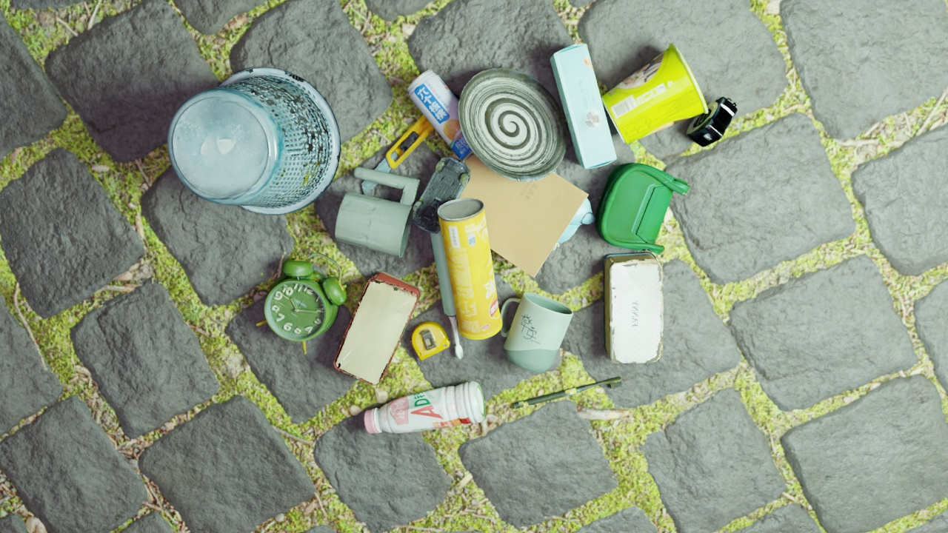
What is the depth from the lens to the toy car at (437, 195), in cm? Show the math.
Opposite edges: (459, 159), (420, 228)
True span parallel to the image plane: about 12.1 cm
Span in the image = sqrt((459 - 420)^2 + (228 - 159)^2) = 79 px
Focal length: about 680 px
Distance from the camera = focal length * true span / span in the image = 680 * 12.1 / 79 = 104.2 cm
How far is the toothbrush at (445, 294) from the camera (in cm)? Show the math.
Opposite edges: (435, 232), (458, 358)
True span parallel to the image plane: about 20.5 cm
Span in the image = sqrt((458 - 435)^2 + (358 - 232)^2) = 128 px
Distance from the camera = focal length * true span / span in the image = 680 * 20.5 / 128 = 108.9 cm
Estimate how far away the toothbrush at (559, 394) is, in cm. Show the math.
Opposite edges: (512, 407), (621, 380)
True span parallel to the image plane: about 18.8 cm
Span in the image = sqrt((621 - 512)^2 + (407 - 380)^2) = 112 px
Distance from the camera = focal length * true span / span in the image = 680 * 18.8 / 112 = 114.1 cm
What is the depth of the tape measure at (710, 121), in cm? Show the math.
Opposite edges: (692, 140), (736, 105)
True span parallel to the image plane: about 8.3 cm
Span in the image = sqrt((736 - 692)^2 + (140 - 105)^2) = 56 px
Distance from the camera = focal length * true span / span in the image = 680 * 8.3 / 56 = 100.8 cm
